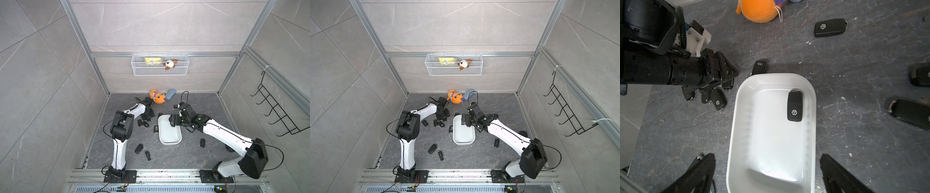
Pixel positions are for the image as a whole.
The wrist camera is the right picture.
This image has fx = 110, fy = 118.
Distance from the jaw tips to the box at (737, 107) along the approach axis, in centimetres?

14.0 cm

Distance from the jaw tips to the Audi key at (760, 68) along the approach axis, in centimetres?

22.5 cm

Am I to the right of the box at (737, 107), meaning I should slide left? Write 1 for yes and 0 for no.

1

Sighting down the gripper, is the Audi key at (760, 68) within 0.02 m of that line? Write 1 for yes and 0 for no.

0

